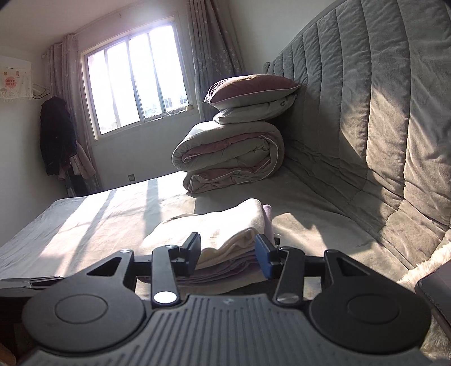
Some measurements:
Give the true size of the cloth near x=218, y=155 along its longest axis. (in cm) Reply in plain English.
Tip to tip, the cloth near x=218, y=155 measures about 50.7 cm.
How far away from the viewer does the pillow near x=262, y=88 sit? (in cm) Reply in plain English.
The camera sees the pillow near x=262, y=88 at a depth of 83.6 cm.
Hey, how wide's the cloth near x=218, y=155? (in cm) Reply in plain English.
In reality, the cloth near x=218, y=155 is 26.9 cm wide.
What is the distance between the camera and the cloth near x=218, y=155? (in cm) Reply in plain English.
The cloth near x=218, y=155 has a depth from the camera of 93.2 cm.
